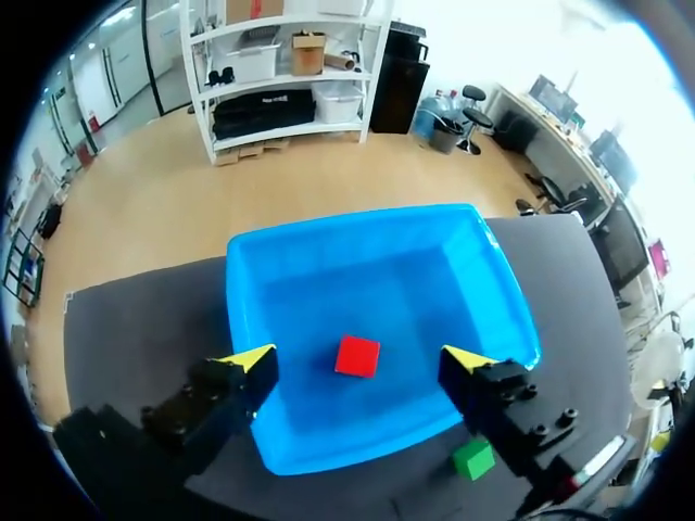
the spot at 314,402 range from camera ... 16.7 centimeters
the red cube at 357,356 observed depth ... 16.3 centimeters
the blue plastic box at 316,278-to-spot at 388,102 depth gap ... 116.0 centimeters
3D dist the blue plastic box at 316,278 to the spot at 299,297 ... 2.5 centimeters
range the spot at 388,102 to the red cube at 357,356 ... 177.8 centimeters
